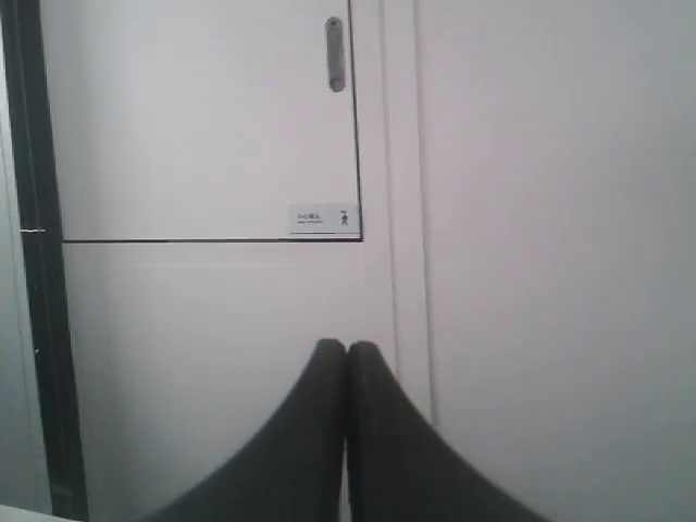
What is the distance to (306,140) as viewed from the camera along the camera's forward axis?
111.6cm

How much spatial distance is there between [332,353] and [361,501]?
40mm

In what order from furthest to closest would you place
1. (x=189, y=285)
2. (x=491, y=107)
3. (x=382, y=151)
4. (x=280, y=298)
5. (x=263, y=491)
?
1. (x=189, y=285)
2. (x=280, y=298)
3. (x=382, y=151)
4. (x=491, y=107)
5. (x=263, y=491)

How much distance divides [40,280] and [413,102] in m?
0.992

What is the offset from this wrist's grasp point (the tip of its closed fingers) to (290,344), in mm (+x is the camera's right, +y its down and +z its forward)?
(-121, 198, 1050)

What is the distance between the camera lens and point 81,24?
1244 millimetres

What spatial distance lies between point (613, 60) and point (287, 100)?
609 mm

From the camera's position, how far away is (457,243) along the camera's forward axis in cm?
103.2

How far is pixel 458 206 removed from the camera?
3.362ft

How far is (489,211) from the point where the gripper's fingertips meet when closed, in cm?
92.8

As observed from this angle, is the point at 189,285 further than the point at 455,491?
Yes

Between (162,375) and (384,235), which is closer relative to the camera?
(384,235)

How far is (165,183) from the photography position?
1239mm

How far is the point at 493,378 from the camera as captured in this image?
3.339ft

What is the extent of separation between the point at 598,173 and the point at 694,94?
0.614 ft

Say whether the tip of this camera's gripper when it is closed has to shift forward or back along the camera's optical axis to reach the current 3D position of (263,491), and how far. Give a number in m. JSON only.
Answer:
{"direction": "back", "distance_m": 0.057}

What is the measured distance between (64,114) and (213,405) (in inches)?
30.60

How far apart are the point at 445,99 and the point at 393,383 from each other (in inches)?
38.56

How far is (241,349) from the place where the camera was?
47.93 inches

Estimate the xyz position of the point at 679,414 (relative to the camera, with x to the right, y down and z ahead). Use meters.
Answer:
(0.557, 0.295, 0.905)

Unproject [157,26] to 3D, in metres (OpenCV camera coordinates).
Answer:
(-0.414, -0.464, 1.183)

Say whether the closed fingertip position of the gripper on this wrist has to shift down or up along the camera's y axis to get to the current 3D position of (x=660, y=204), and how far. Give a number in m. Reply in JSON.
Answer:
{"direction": "up", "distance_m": 0.089}

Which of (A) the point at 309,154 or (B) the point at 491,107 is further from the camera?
(A) the point at 309,154

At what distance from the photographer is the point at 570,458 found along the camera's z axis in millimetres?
967

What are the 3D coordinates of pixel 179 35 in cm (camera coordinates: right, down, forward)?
(-36.0, -44.0, 116.7)

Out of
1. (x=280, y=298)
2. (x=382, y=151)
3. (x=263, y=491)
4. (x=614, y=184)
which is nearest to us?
(x=263, y=491)

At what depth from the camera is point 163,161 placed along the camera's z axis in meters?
1.232
